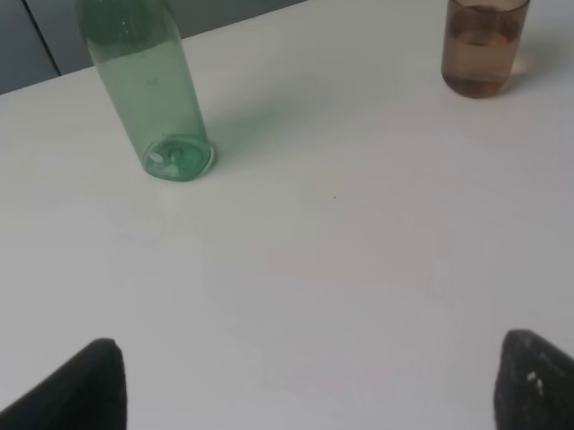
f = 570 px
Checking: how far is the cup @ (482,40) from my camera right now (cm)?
Roughly 47.9 centimetres.
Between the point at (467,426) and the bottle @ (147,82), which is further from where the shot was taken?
The bottle @ (147,82), by depth.
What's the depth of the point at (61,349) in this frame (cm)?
About 40.0 centimetres.
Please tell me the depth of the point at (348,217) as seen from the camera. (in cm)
The depth is 45.0 centimetres.
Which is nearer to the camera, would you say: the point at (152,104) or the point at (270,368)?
I'd say the point at (270,368).
